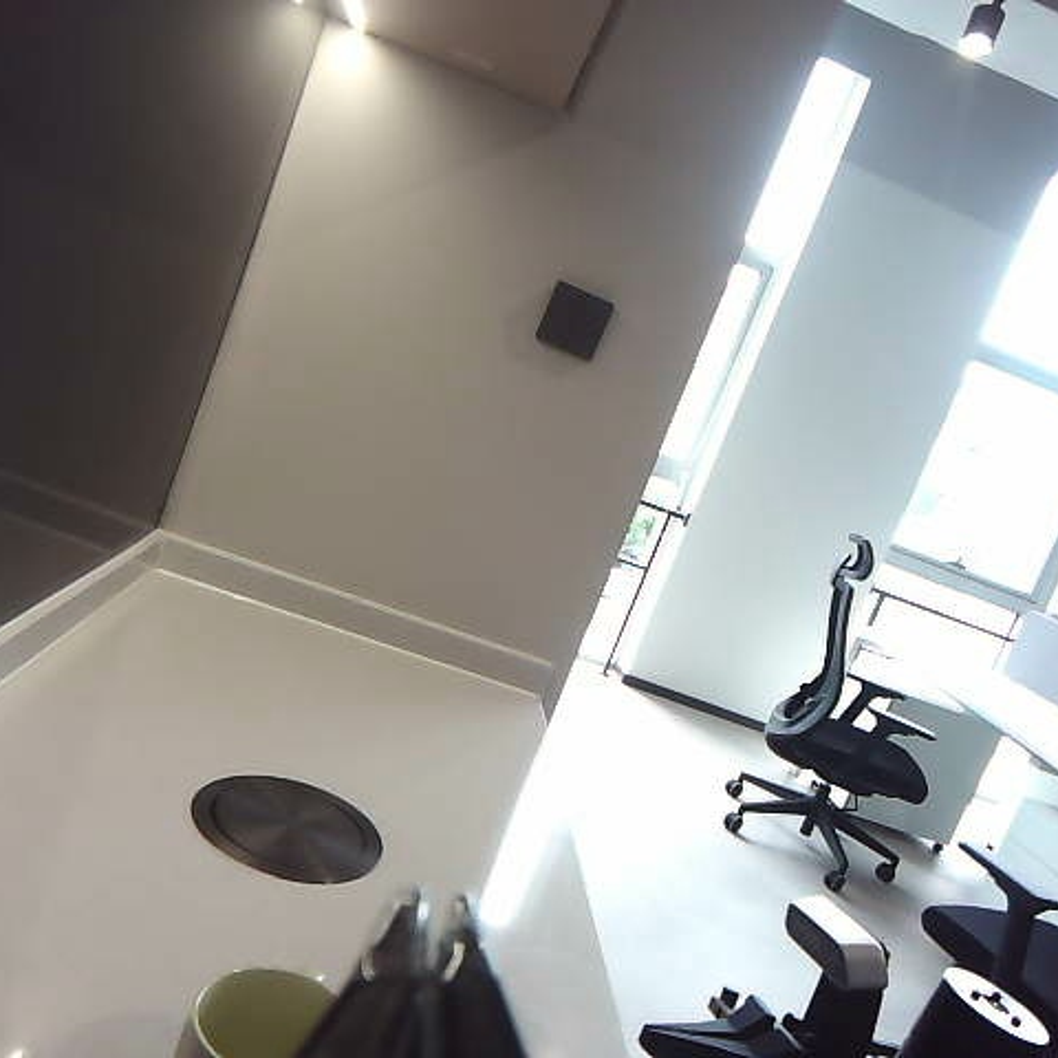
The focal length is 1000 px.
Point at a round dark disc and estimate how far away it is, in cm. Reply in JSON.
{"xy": [287, 827], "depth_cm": 86.5}
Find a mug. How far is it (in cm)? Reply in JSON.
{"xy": [254, 1012], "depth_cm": 53.7}
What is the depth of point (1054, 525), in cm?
439.8
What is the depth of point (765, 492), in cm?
422.8
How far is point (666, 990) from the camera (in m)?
2.262
